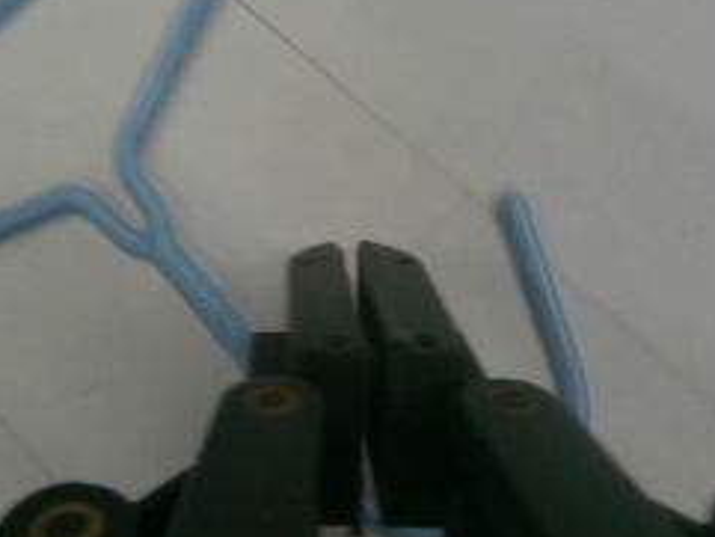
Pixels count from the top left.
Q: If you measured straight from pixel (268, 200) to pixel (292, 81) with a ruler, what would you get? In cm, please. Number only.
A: 2.4
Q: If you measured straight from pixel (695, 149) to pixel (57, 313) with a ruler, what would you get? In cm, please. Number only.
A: 12.3
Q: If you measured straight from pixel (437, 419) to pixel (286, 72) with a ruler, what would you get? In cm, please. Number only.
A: 8.0
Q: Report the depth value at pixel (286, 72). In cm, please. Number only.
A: 12.6
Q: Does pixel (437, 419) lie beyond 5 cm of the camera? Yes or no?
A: Yes.
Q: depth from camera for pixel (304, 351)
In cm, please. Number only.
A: 7.3
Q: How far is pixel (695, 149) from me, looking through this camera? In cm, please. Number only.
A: 12.4
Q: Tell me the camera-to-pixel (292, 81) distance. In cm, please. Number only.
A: 12.6
